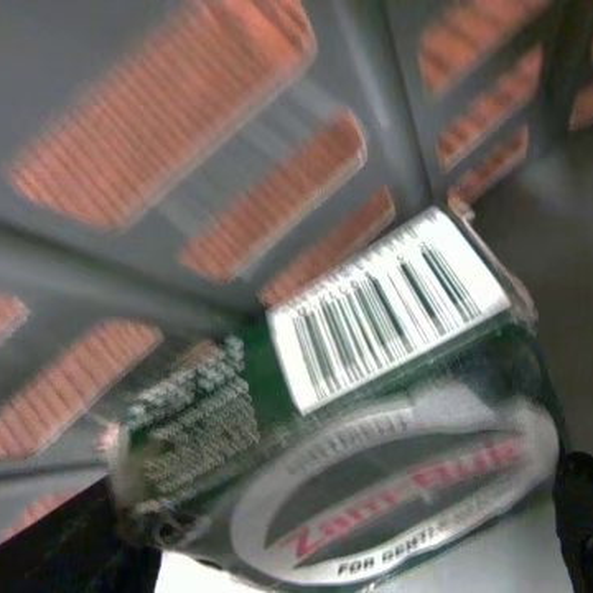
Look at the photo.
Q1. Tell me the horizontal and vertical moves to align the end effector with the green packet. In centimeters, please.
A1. You'd go 1.1cm to the left and 2.8cm up.

